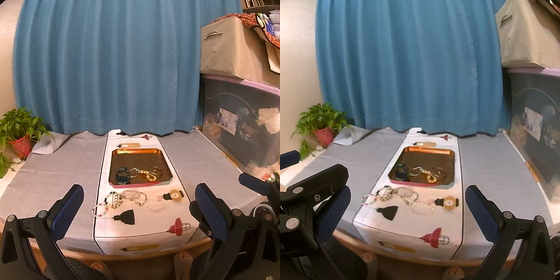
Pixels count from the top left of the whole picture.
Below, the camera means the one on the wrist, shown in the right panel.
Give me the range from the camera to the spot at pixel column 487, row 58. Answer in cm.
59.8 cm
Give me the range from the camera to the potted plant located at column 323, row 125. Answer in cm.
74.2 cm
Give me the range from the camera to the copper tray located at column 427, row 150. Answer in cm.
69.7 cm
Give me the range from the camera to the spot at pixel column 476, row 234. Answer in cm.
27.9 cm
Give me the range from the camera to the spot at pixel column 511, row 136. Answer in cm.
75.3 cm
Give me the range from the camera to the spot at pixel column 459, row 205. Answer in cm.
38.3 cm
